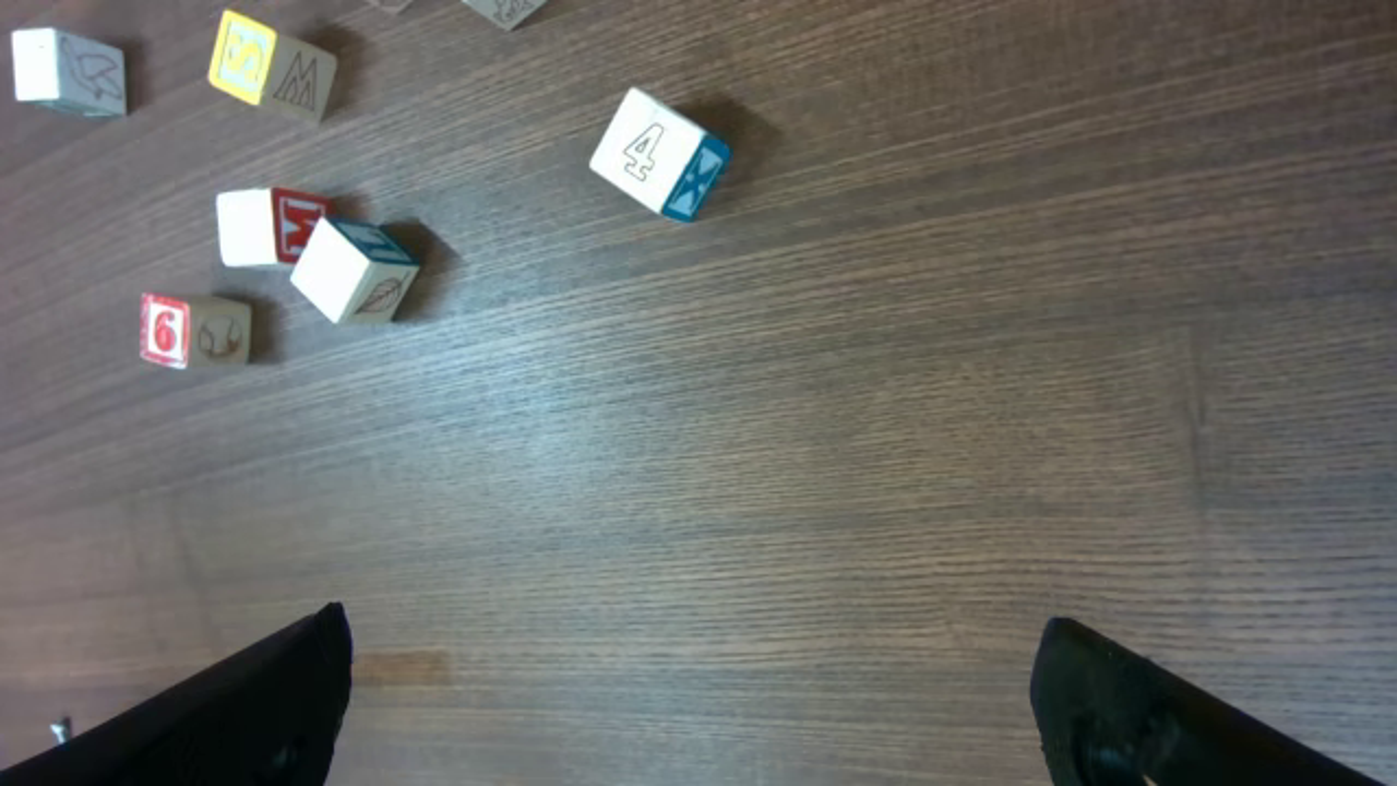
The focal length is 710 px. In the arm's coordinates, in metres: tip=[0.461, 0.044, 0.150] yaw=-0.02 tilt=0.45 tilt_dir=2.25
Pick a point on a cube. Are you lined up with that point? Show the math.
Cube: at (356, 271)
Spot straight below the gripper: (831, 451)
Offset right in the picture ≈ -0.176 m
Offset up in the picture ≈ 0.063 m
Picture right, in the arm's axes = (cos(yaw), sin(yaw)) = (cos(-0.02), sin(-0.02)) = (1.000, -0.020)
Picture up, in the arm's axes = (-sin(yaw), cos(yaw)) = (0.020, 1.000)
Move = offset right · picture right + offset up · picture up = -0.176 · (1.000, -0.020) + 0.063 · (0.020, 1.000) = (-0.175, 0.067) m
New position = tip + move = (0.461, 0.044) + (-0.175, 0.067) = (0.286, 0.111) m
Length of the move = √((-0.175)² + 0.067²) = 0.187 m
Lined up (within 0.02 m)? 0.187 ≥ 0.02, so no
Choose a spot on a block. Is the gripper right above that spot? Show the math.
Block: at (197, 328)
Spot straight below the gripper: (831, 451)
Offset right in the picture ≈ -0.270 m
Offset up in the picture ≈ 0.042 m
Picture right, in the arm's axes = (cos(yaw), sin(yaw)) = (cos(-0.02), sin(-0.02)) = (1.000, -0.020)
Picture up, in the arm's axes = (-sin(yaw), cos(yaw)) = (0.020, 1.000)
Move = offset right · picture right + offset up · picture up = -0.270 · (1.000, -0.020) + 0.042 · (0.020, 1.000) = (-0.269, 0.047) m
New position = tip + move = (0.461, 0.044) + (-0.269, 0.047) = (0.192, 0.091) m
Length of the move = √((-0.269)² + 0.047²) = 0.273 m
Lined up (within 0.02 m)? 0.273 ≥ 0.02, so no
